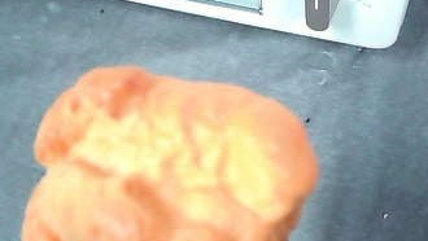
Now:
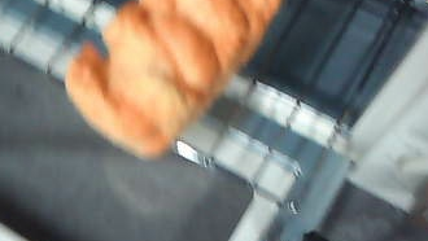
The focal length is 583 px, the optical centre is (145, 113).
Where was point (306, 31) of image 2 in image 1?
out of view
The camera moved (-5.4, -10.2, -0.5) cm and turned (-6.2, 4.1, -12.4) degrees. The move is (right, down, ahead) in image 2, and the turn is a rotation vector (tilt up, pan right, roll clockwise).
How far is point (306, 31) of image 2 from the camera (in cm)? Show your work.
Same point in image 1: out of view, so can't triangulate
Depth: about 36.4 cm
